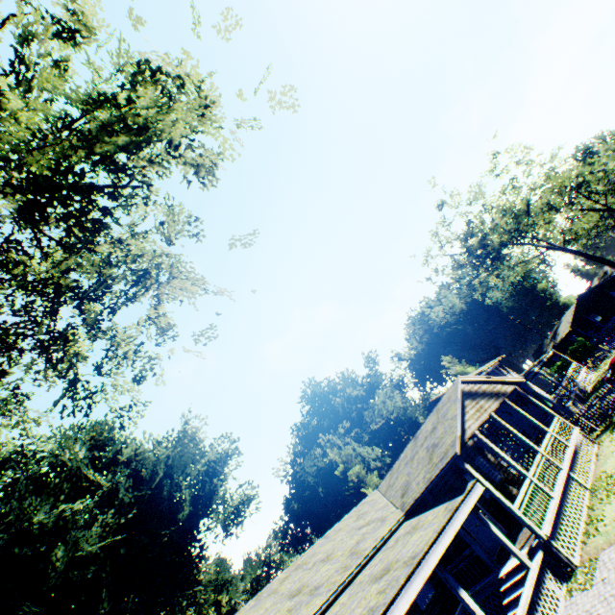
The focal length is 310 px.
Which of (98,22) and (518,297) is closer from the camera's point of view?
(98,22)

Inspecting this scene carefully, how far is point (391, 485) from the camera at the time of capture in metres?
18.0

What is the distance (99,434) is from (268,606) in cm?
2974

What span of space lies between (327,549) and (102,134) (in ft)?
59.8

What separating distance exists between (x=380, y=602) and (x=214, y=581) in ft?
217

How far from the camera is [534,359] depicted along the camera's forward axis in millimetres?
63938

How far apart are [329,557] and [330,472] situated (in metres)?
33.4

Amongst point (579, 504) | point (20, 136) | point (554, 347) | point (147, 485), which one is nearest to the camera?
point (20, 136)

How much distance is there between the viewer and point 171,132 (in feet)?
17.0

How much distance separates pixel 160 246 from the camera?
10.9 meters

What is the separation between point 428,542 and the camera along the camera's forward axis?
29.4ft

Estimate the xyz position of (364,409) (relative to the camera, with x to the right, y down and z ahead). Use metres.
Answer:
(9.94, 17.78, 53.44)

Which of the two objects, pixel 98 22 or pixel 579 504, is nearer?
pixel 98 22

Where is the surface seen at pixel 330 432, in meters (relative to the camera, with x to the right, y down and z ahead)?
(3.97, 22.07, 54.12)

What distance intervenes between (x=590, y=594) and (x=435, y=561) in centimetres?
435

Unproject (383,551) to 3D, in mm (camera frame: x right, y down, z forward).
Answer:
(2857, 9110, 11500)

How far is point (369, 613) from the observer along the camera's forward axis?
743cm

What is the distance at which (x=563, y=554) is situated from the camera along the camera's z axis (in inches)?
399

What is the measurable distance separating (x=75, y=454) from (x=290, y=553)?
5627cm

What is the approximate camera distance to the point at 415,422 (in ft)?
160

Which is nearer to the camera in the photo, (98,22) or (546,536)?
(98,22)

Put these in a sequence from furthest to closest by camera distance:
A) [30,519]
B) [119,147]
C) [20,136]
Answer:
[30,519] → [119,147] → [20,136]

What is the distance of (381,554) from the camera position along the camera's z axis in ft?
36.8
